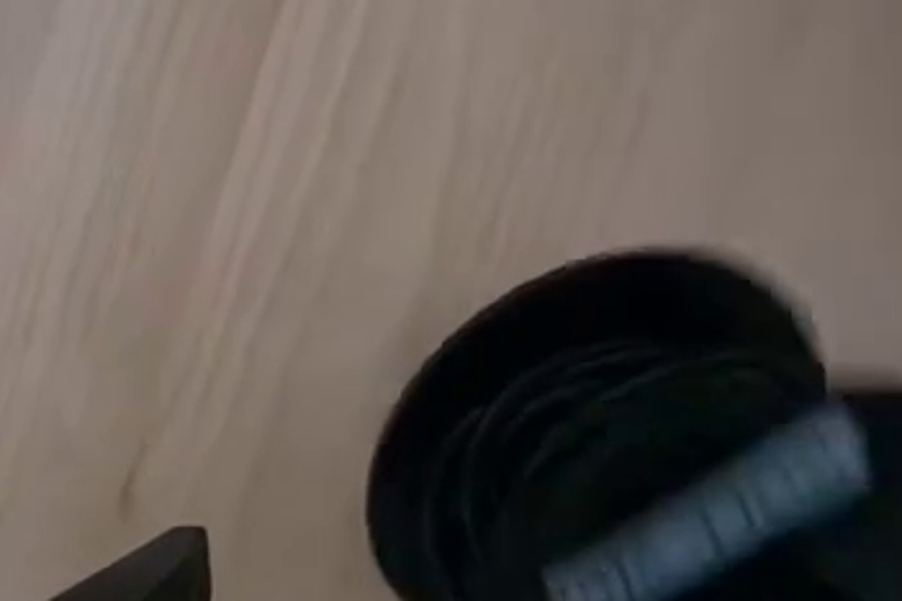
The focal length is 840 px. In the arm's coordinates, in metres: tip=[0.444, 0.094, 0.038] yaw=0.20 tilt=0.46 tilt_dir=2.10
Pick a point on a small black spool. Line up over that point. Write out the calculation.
Small black spool: at (489, 455)
Spot straight below the gripper: (446, 560)
Offset right in the image ≈ 0.007 m
Offset up in the image ≈ 0.014 m
Image right, in the arm's axes = (cos(yaw), sin(yaw)) = (cos(0.20), sin(0.20)) = (0.980, 0.199)
Image up, in the arm's axes = (-sin(yaw), cos(yaw)) = (-0.199, 0.980)
Move = offset right · image right + offset up · image up = 0.007 · (0.980, 0.199) + 0.014 · (-0.199, 0.980) = (0.004, 0.015) m
Goal = tip + move = (0.444, 0.094) + (0.004, 0.015) = (0.448, 0.109) m
Length of the move = √(0.004² + 0.015²) = 0.016 m
Lined up before moving (within 0.02 m)? 0.016 < 0.02, so yes
